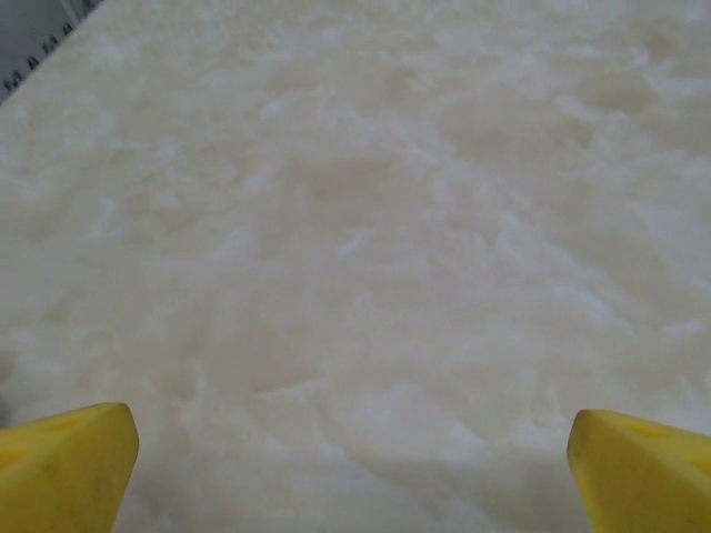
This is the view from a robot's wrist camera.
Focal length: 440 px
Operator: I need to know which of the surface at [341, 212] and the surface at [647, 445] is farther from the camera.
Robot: The surface at [341, 212].
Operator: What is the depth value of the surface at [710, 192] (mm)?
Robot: 178 mm.
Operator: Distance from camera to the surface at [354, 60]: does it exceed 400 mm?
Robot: No.
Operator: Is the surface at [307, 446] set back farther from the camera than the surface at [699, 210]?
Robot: No.
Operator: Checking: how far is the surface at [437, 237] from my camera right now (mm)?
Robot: 176 mm.
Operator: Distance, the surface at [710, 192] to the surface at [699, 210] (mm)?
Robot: 13 mm.
